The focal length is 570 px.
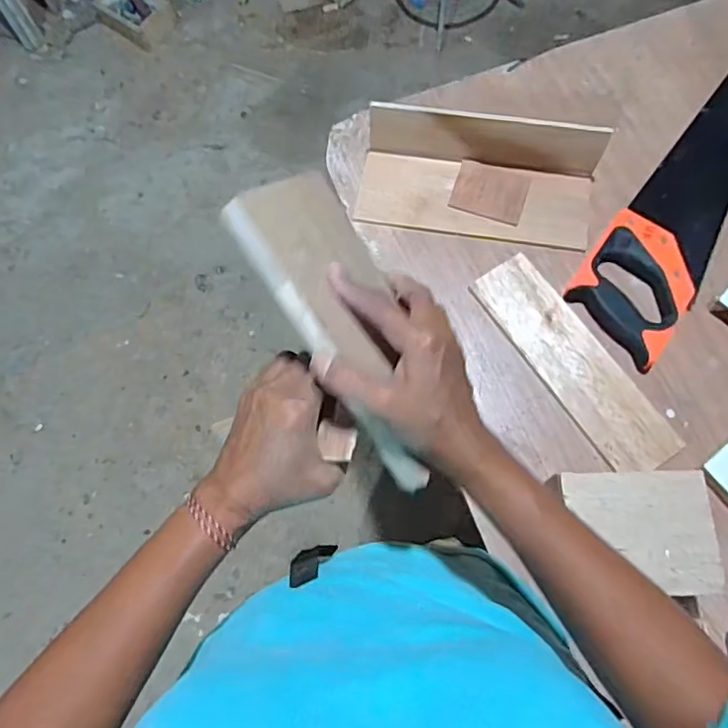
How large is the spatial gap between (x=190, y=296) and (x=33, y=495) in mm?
601

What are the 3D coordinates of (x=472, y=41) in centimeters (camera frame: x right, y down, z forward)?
(32.5, -96.6, 172.0)

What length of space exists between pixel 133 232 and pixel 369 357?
54.89 inches

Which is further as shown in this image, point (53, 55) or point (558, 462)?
point (53, 55)

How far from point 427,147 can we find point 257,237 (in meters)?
0.390

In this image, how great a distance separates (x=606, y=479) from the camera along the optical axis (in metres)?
0.504

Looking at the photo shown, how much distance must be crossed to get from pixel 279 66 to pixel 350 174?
127.3 cm

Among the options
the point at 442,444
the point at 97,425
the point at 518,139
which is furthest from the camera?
the point at 97,425

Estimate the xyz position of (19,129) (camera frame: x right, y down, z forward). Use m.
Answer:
(-1.001, -0.681, 1.667)

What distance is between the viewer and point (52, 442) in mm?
1390

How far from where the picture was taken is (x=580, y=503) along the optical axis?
494 mm

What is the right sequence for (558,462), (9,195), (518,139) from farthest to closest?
1. (9,195)
2. (518,139)
3. (558,462)

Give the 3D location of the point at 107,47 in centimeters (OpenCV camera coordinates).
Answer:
(-78.2, -96.5, 175.3)

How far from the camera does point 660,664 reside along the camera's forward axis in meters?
0.303

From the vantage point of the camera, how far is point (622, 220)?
2.078 feet

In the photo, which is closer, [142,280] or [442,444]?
[442,444]

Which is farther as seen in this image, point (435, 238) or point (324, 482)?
point (435, 238)

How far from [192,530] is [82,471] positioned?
46.27 inches

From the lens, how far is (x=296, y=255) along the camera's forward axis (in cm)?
34.6

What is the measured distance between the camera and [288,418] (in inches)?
13.83

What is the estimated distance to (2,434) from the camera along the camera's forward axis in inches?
54.33

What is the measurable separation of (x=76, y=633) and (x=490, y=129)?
596 millimetres

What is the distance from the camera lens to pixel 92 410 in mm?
1426
